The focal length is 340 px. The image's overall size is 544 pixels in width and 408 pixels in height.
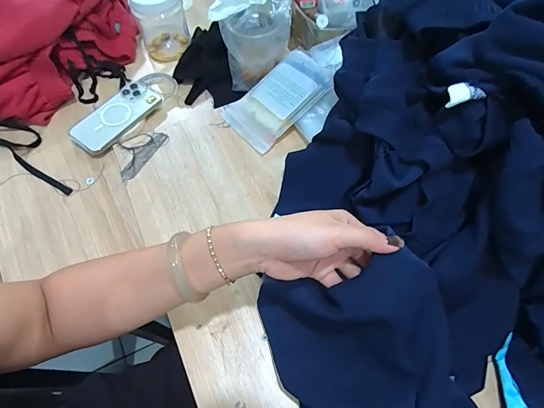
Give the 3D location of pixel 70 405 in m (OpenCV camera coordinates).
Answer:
(-0.237, 0.238, 0.400)

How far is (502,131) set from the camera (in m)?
0.353

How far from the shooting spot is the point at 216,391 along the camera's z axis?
0.388m

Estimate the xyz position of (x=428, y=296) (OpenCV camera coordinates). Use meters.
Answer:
(0.135, 0.080, 0.293)

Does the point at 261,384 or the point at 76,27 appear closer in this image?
the point at 261,384

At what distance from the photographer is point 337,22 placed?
612 mm

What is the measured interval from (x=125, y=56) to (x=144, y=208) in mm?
383

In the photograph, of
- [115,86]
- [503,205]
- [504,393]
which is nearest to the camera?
[503,205]

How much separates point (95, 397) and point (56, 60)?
585mm

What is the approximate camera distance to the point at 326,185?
471 mm

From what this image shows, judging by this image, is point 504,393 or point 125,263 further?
point 504,393

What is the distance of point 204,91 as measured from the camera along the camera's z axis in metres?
0.664

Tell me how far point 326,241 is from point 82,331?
0.761 ft

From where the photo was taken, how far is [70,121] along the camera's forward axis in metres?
0.634

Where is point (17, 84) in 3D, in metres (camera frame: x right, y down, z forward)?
(-0.440, -0.206, 0.587)

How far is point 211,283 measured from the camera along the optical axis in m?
0.310

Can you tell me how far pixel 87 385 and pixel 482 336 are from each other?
18.82 inches

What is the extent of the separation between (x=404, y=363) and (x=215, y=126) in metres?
0.439

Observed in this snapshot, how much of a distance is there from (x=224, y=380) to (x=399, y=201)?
29.4 centimetres

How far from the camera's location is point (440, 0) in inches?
14.79

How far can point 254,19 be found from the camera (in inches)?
21.12

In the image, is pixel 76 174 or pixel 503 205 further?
pixel 76 174

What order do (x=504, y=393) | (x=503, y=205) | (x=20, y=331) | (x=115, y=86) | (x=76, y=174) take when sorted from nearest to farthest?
(x=20, y=331), (x=503, y=205), (x=504, y=393), (x=76, y=174), (x=115, y=86)
